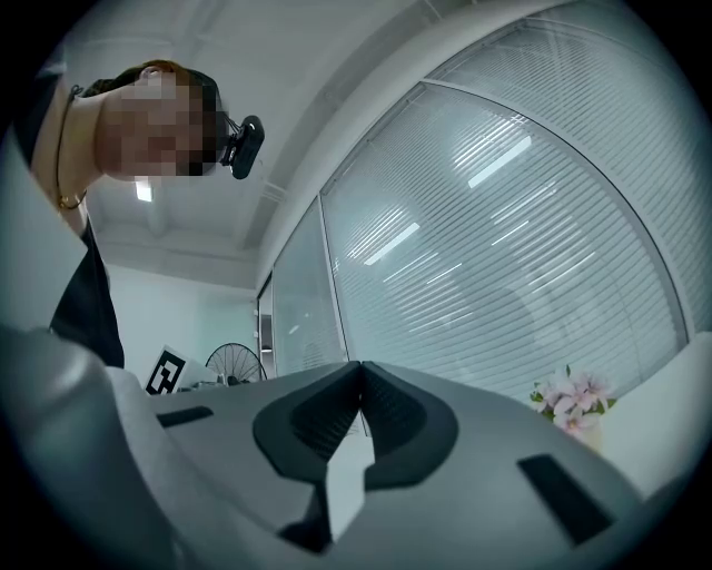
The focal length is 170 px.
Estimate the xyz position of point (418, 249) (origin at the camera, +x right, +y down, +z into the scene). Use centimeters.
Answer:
(21.5, -11.3, 57.0)

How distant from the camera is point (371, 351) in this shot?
0.647 metres

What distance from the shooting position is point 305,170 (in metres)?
1.661

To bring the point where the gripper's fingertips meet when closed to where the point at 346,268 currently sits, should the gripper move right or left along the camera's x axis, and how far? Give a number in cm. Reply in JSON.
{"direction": "left", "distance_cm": 5.1}

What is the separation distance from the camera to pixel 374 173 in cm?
83.3

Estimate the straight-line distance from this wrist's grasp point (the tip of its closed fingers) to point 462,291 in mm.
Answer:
458

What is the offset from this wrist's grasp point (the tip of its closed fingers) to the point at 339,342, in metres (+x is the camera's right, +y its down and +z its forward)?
(-0.078, 0.231, 0.654)

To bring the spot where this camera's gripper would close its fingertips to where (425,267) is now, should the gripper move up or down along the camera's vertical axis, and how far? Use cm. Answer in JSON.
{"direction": "up", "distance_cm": 10.0}

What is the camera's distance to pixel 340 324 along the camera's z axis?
2.534 feet

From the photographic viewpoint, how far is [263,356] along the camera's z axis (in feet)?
6.906

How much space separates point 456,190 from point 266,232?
292.3 centimetres

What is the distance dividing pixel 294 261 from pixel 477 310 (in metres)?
1.332

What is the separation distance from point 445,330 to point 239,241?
10.555 feet

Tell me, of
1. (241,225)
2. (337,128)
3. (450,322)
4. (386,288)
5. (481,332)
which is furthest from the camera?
(241,225)

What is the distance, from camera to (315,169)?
4.610ft

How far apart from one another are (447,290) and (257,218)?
2894mm

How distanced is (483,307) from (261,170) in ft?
8.365

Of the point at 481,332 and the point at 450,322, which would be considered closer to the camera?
the point at 481,332

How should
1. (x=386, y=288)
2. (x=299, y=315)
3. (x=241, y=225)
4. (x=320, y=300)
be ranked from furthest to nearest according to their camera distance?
1. (x=241, y=225)
2. (x=299, y=315)
3. (x=320, y=300)
4. (x=386, y=288)

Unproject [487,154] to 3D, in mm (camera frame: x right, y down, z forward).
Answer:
(438, -431, 400)

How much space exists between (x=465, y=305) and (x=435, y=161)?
22.20 inches

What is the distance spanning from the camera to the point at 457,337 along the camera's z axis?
1.408ft

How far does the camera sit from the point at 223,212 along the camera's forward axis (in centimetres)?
207.3

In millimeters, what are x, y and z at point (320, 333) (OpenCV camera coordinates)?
(-206, 287, 899)

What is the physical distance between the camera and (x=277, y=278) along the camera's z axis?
1.669 metres

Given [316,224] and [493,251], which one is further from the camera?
[316,224]

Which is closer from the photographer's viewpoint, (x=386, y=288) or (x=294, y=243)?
(x=386, y=288)
